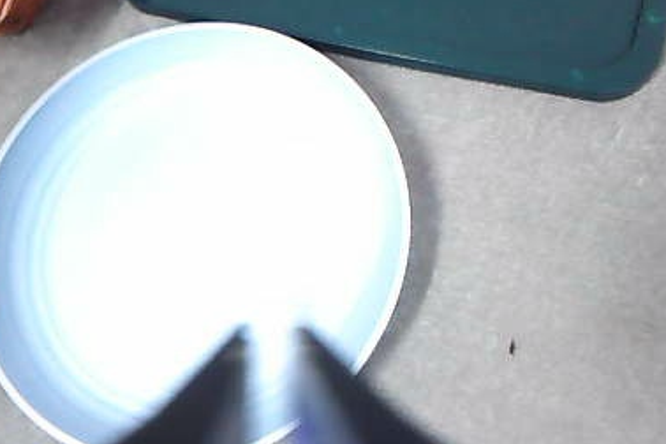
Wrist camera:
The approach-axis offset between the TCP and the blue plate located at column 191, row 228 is 0.23m.
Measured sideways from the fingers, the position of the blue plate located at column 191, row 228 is 0.04m left.
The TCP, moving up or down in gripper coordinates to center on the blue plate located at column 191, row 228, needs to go 0.08m down.
